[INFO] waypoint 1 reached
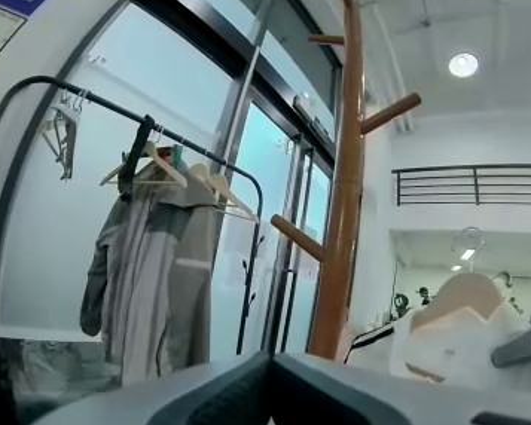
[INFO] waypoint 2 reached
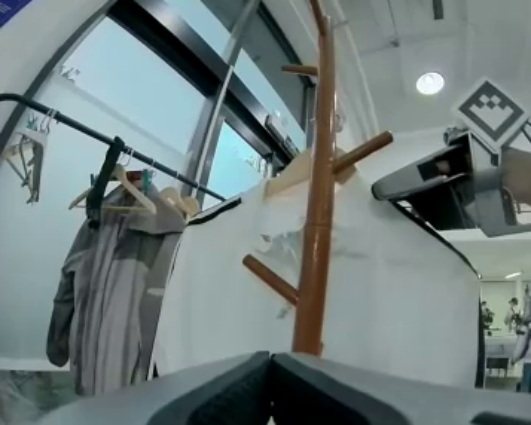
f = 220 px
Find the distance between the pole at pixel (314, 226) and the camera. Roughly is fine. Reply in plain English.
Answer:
The camera is separated from the pole at pixel (314, 226) by 26 centimeters.
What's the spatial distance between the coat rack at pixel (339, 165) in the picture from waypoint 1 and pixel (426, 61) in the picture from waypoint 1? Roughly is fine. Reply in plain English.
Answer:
From the coat rack at pixel (339, 165) in the picture from waypoint 1 to pixel (426, 61) in the picture from waypoint 1 it is 529 centimeters.
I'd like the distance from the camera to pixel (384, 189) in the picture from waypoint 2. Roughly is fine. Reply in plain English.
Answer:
The depth of pixel (384, 189) in the picture from waypoint 2 is 26 centimeters.
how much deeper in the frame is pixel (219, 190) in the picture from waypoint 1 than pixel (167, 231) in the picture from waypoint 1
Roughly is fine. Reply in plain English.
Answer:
Subtracting the depth of pixel (167, 231) in the picture from waypoint 1 from that of pixel (219, 190) in the picture from waypoint 1 gives 15 centimeters.
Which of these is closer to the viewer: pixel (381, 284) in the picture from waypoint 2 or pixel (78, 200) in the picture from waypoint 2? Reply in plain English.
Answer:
Between pixel (381, 284) in the picture from waypoint 2 and pixel (78, 200) in the picture from waypoint 2, the one closer to the camera is pixel (381, 284) in the picture from waypoint 2.
